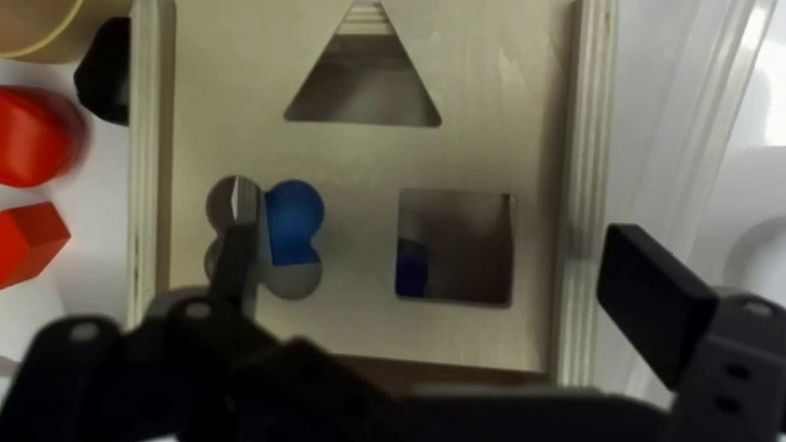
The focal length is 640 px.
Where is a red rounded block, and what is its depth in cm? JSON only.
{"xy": [23, 124], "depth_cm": 31.0}
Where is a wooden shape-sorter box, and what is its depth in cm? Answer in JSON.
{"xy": [504, 32], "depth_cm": 17.1}
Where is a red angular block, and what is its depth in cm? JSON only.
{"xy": [16, 237], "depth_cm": 31.6}
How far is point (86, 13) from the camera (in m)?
0.301
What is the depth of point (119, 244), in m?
0.349
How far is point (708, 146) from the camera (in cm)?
20.4
